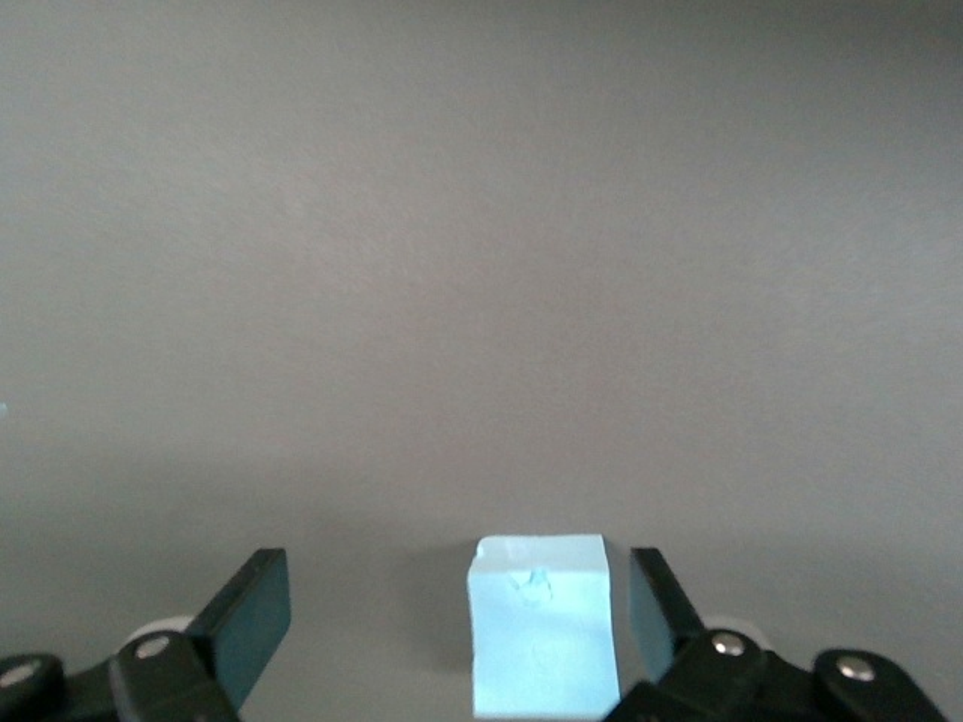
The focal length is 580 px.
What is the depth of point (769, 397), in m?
0.29
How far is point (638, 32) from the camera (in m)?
0.30
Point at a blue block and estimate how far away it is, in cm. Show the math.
Pixel: (542, 624)
Endpoints: (472, 630), (612, 623)
Apparent size = √((612 − 472)² + (630 − 623)²) = 140 px
Real size ≈ 5.6 cm
Distance = focal length × real size ÷ apparent size = 580 × 5.6 ÷ 140 = 23.2 cm
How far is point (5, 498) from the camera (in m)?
0.32
